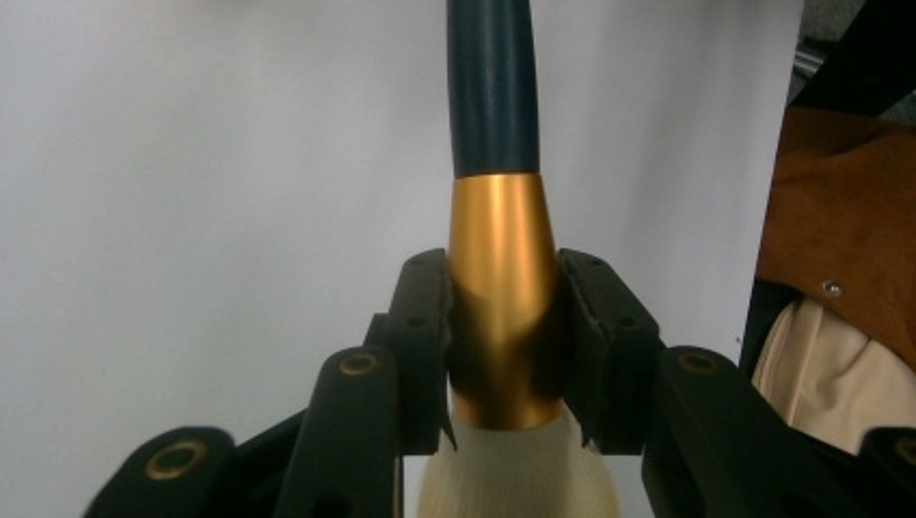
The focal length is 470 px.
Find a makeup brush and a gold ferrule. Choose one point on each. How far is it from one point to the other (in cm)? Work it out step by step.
Makeup brush: at (519, 471), depth ≈ 8.0 cm
Gold ferrule: at (506, 367), depth ≈ 8.0 cm
Offset in the image plane ≈ 1.8 cm
Depth offset = 8.0 − 8.0 = 0.0 cm
Distance = √(offset in the image plane² + depth offset²) = √(1.8² + 0.0²) = 1.8 cm
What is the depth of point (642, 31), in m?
0.252
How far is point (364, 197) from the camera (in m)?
0.207
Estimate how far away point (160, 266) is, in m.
0.189
